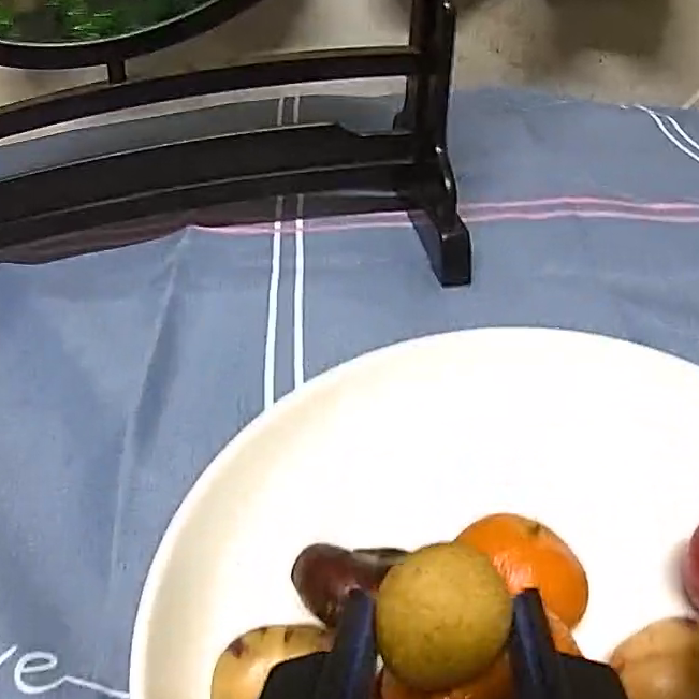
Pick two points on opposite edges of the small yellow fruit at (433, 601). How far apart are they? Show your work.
Actual span ≈ 2.4 cm
Edges: (410, 554), (472, 678)
Span in pixels = sqrt((472 - 410)^2 + (678 - 554)^2) = 139 px
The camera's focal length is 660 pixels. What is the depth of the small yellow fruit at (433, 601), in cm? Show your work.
Depth = focal length * actual span / span in pixels = 660 * 2.4 / 139 = 11.4 cm
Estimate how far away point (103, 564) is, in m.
0.21
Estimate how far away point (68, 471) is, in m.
0.23
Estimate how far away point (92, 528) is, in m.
0.22
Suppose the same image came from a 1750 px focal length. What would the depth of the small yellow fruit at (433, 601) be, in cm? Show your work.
Depth = focal length * actual span / span in pixels = 1750 * 2.4 / 139 = 30.2 cm
